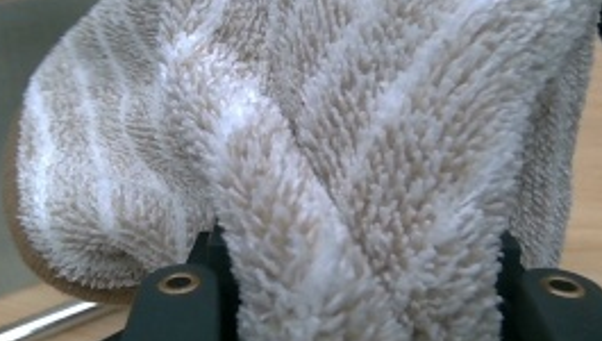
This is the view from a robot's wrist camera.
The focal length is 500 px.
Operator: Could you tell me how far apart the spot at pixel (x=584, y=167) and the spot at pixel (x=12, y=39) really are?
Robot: Roughly 18.3 in in a straight line.
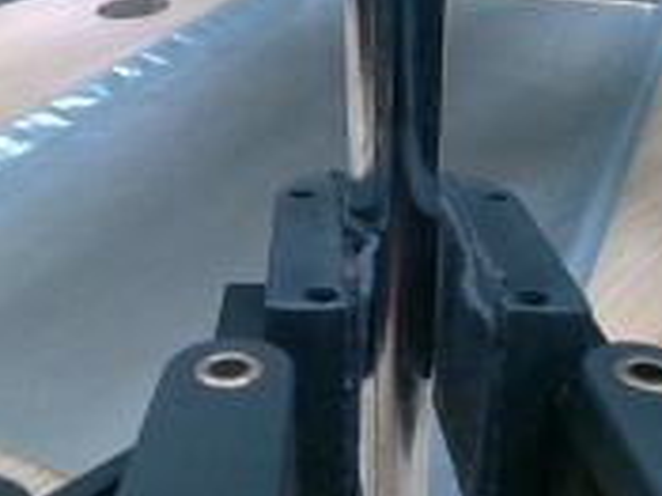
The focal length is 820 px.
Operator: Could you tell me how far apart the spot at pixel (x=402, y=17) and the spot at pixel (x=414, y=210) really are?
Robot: Roughly 0.8 in in a straight line.
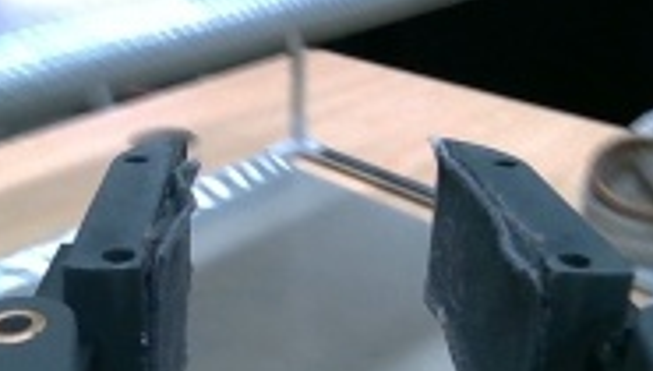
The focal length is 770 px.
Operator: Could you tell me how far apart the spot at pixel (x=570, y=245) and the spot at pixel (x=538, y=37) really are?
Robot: Roughly 51.2 in in a straight line.
